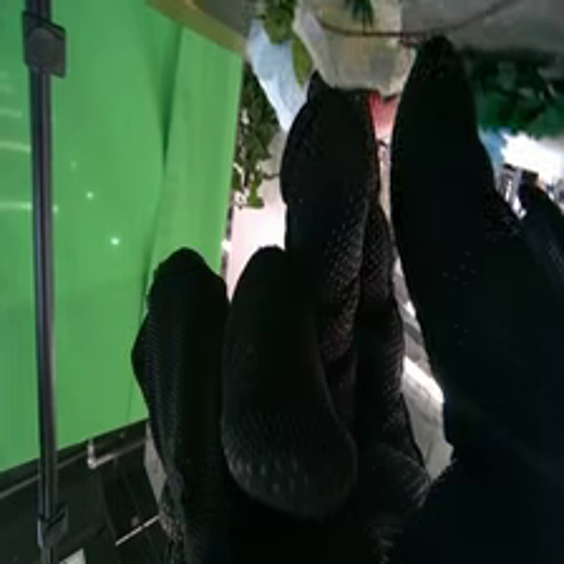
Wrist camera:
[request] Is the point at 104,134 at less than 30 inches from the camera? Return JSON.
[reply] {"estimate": false}
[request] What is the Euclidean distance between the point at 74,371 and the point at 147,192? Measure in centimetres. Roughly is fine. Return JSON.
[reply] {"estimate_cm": 51}
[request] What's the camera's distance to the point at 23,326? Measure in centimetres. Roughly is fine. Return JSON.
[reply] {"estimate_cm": 100}
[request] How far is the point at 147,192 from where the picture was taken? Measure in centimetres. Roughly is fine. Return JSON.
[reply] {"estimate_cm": 120}
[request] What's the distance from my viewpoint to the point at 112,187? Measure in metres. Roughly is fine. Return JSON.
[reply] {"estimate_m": 1.12}
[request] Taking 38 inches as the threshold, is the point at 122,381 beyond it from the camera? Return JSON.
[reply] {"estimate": true}
